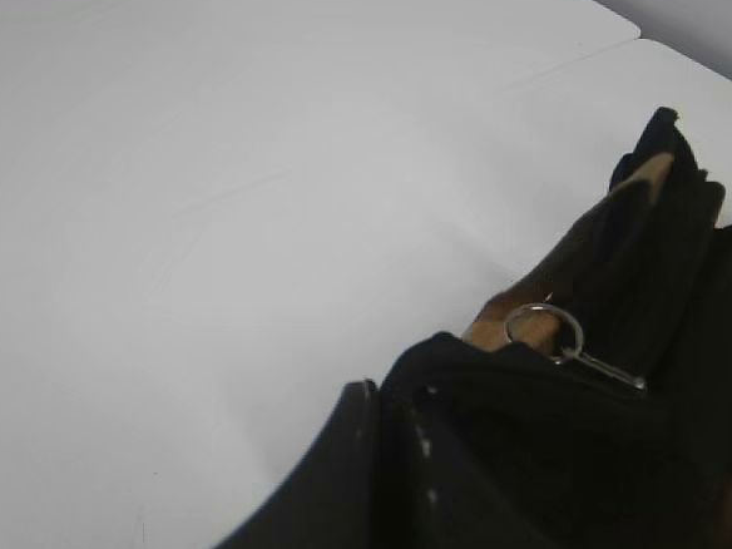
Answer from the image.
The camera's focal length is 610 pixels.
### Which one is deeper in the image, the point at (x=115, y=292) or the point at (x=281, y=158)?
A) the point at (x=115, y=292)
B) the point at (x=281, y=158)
B

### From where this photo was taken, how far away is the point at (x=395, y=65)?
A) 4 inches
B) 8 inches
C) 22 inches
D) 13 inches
C

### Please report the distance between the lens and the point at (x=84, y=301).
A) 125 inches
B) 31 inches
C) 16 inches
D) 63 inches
C

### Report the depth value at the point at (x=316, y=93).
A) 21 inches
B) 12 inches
A

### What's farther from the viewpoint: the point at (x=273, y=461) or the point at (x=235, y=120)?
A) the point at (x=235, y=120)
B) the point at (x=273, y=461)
A

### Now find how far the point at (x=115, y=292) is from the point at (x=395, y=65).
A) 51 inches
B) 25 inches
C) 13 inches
C

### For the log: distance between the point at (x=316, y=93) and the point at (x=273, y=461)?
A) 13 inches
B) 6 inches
A

